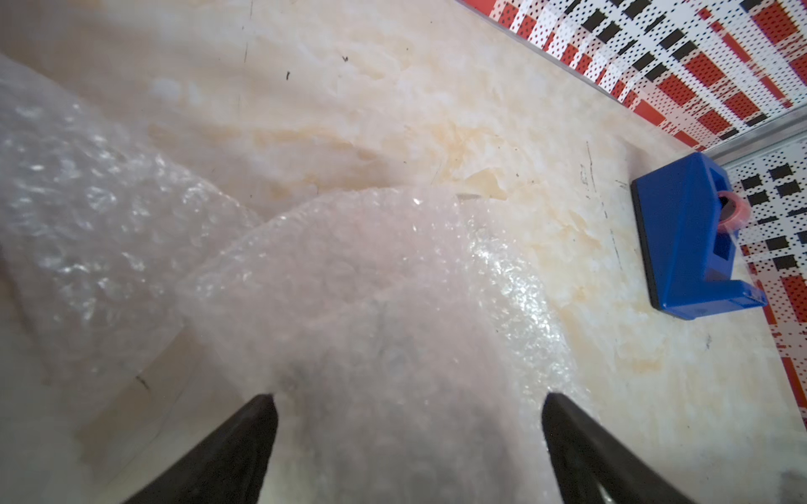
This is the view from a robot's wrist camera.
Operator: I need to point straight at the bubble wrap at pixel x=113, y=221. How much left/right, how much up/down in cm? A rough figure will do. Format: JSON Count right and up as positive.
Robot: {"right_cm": -9, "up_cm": 5}
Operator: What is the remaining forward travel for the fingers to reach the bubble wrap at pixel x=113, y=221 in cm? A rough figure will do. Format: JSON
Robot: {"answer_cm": 2}
